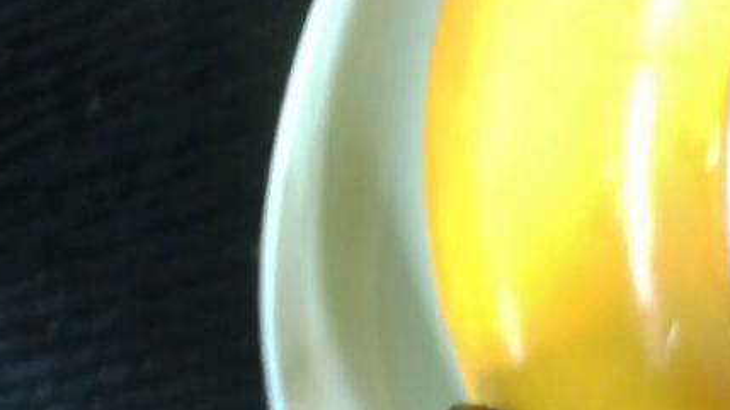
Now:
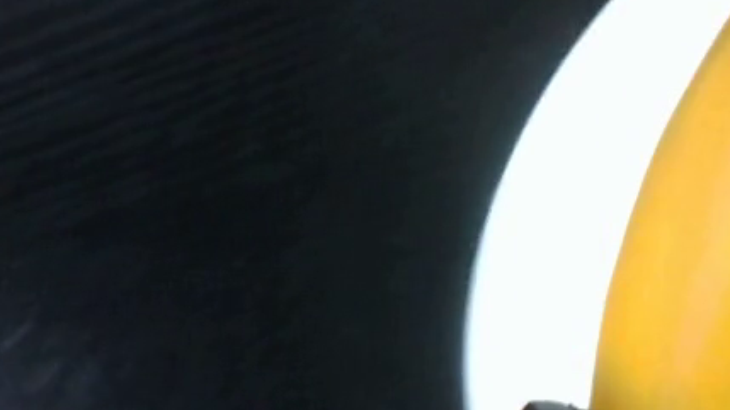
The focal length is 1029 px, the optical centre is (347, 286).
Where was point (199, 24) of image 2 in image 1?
out of view
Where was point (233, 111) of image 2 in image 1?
out of view
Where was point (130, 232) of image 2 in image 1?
out of view
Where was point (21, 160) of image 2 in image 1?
out of view
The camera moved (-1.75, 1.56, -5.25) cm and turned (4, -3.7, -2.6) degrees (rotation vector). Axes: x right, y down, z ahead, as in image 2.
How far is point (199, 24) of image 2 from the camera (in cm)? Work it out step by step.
Same point in image 1: out of view, so can't triangulate
Depth by eye ≈ 19.7 cm
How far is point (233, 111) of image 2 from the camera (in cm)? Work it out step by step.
Same point in image 1: out of view, so can't triangulate
Depth by eye ≈ 20.0 cm
